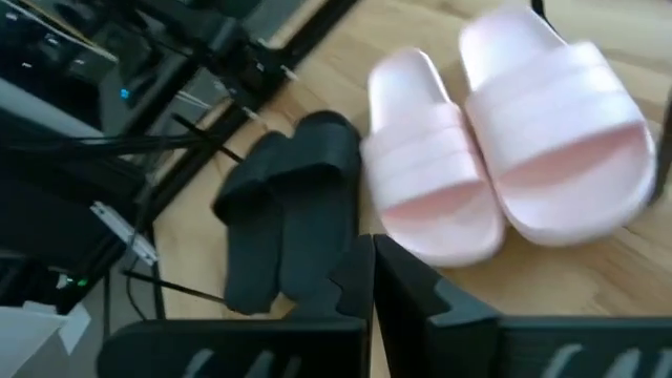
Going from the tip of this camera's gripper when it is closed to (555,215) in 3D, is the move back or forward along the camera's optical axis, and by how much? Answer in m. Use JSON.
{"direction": "forward", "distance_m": 0.114}

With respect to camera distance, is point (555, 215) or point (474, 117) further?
point (474, 117)

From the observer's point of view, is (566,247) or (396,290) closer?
(396,290)

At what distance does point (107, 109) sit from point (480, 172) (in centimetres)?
120.2

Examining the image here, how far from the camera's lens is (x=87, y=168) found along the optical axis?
0.604m

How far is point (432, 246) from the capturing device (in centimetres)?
27.2

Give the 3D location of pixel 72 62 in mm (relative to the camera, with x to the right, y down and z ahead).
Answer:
(-2180, -1023, 2713)

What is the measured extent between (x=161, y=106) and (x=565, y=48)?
97.1cm

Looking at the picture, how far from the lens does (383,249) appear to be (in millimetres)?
92

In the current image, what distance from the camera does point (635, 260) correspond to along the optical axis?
252mm

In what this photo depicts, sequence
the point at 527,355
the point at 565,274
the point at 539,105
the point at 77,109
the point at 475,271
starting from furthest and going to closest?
the point at 77,109, the point at 475,271, the point at 565,274, the point at 539,105, the point at 527,355

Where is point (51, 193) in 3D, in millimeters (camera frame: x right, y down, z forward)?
(-497, 8, 574)

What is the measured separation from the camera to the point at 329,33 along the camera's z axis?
658mm

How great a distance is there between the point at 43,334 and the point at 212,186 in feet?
9.610

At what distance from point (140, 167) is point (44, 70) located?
2774mm

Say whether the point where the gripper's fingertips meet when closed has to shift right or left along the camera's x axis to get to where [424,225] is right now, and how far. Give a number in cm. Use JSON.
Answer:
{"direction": "right", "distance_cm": 5.7}

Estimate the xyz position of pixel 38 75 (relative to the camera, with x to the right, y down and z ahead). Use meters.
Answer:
(-2.347, -0.879, 2.590)

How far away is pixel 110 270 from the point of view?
729mm

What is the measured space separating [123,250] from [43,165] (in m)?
0.237

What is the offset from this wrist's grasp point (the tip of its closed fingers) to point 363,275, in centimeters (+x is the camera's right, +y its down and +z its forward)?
(-0.6, 0.0, -3.5)

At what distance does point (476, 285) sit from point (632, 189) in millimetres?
143

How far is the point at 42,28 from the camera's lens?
8.343ft

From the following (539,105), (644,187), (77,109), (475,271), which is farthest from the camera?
(77,109)

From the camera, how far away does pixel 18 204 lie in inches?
27.55

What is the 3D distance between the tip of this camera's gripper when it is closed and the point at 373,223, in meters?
0.228

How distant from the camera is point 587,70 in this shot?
0.776ft

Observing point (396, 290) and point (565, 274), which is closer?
point (396, 290)
